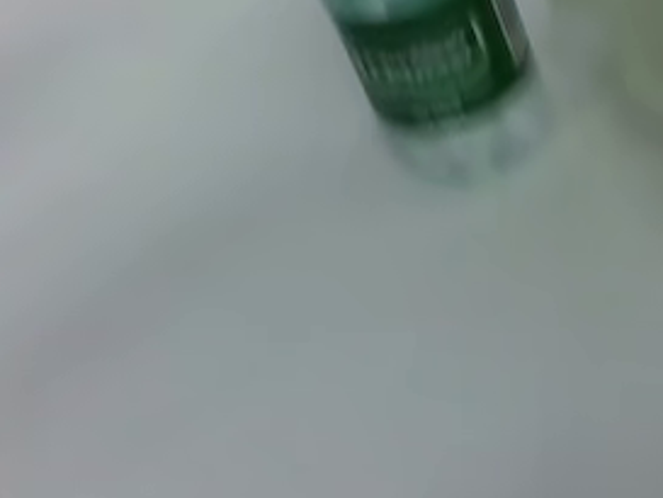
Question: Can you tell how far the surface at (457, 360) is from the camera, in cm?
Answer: 44.5 cm

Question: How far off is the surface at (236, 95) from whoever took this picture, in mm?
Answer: 586 mm

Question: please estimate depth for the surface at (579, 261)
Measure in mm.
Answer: 456 mm

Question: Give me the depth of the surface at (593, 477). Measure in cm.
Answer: 39.8 cm

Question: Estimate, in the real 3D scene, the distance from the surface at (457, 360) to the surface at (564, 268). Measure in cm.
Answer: 4.6 cm

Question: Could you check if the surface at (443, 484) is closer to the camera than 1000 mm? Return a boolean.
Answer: true

